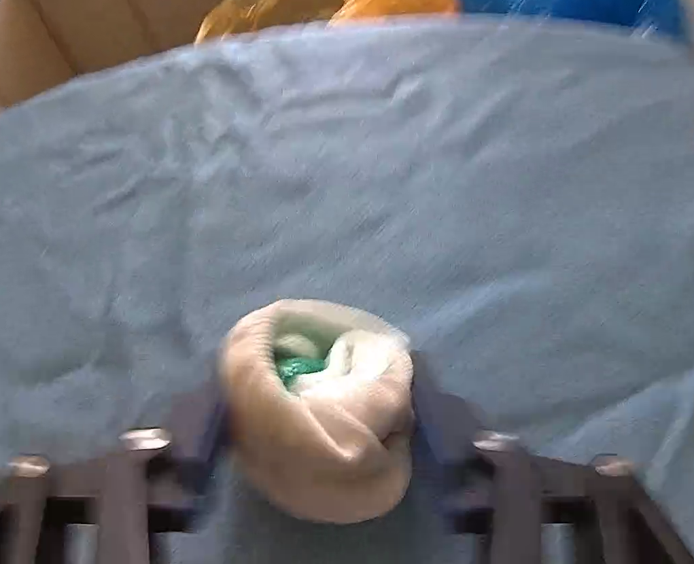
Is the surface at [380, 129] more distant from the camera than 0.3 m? no
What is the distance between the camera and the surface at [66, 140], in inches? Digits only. 9.2
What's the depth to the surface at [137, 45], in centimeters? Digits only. 112.1
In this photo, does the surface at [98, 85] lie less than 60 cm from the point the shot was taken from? yes
